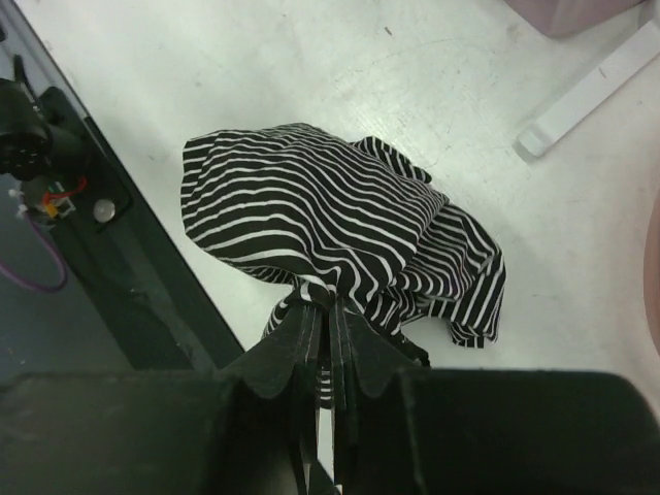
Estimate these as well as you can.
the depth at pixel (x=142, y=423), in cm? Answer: 3.0 cm
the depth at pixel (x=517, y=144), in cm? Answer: 41.4 cm
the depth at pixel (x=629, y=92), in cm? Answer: 39.3 cm
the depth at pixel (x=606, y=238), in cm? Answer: 39.4 cm
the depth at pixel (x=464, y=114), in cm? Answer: 42.5 cm
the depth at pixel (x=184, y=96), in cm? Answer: 49.4 cm
